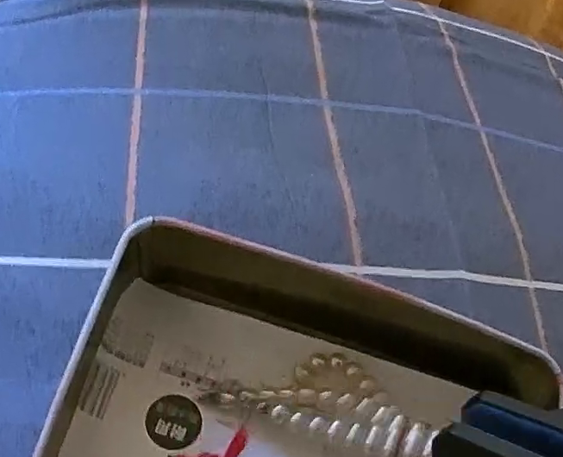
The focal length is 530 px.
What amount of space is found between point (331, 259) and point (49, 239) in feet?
0.363

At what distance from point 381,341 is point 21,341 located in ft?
0.420

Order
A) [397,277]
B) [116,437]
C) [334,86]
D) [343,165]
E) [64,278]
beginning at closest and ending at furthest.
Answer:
1. [116,437]
2. [64,278]
3. [397,277]
4. [343,165]
5. [334,86]

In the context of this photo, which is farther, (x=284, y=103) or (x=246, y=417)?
(x=284, y=103)

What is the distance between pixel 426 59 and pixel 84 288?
227mm

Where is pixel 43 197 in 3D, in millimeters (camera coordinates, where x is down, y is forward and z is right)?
(-16, 200, -94)

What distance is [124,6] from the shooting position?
0.267 m

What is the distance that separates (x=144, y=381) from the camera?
0.168 metres

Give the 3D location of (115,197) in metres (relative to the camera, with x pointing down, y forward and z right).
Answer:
(-0.014, 0.206, -0.065)

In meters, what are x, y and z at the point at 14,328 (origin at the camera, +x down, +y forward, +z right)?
(0.033, 0.169, -0.095)

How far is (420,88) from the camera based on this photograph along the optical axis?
279 millimetres

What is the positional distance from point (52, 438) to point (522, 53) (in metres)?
0.358

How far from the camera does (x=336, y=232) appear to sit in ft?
0.718

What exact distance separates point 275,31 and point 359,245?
0.132 metres

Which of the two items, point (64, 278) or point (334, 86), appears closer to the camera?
point (64, 278)

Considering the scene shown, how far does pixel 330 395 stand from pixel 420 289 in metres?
0.063

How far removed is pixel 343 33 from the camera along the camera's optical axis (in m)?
0.286

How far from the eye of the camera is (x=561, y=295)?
0.232m

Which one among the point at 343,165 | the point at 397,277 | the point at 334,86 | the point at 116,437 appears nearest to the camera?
the point at 116,437

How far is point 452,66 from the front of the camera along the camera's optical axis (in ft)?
0.976

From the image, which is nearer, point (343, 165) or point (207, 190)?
point (207, 190)

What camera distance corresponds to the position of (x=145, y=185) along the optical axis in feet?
0.695

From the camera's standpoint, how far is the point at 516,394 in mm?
174
